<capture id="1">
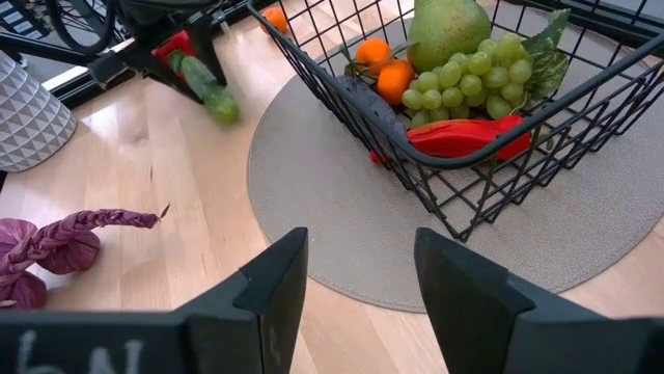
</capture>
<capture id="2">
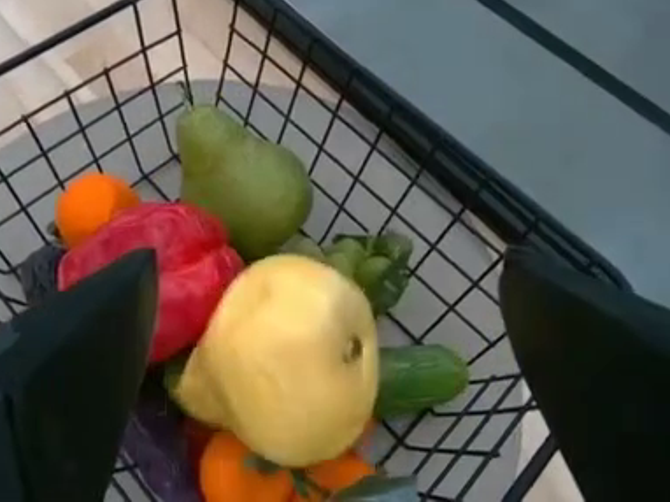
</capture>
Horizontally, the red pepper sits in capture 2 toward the left.
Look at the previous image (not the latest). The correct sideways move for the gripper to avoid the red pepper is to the left.
